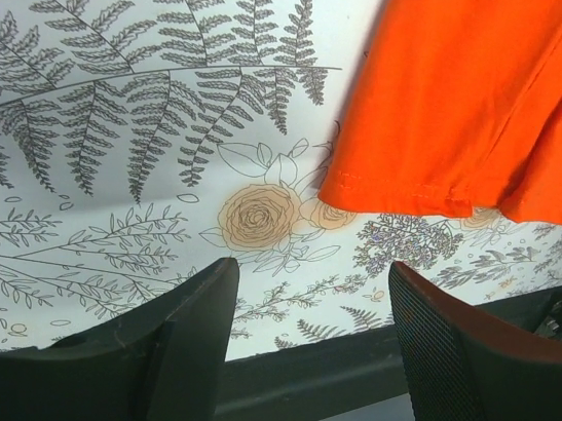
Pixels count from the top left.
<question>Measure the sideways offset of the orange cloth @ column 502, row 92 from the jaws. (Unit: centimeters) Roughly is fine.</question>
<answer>9cm right.</answer>
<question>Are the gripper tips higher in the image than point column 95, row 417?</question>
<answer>Yes.</answer>
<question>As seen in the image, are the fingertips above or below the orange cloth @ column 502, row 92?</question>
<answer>Below.</answer>
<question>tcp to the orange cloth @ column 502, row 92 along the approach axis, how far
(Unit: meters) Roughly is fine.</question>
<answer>Roughly 0.09m.</answer>
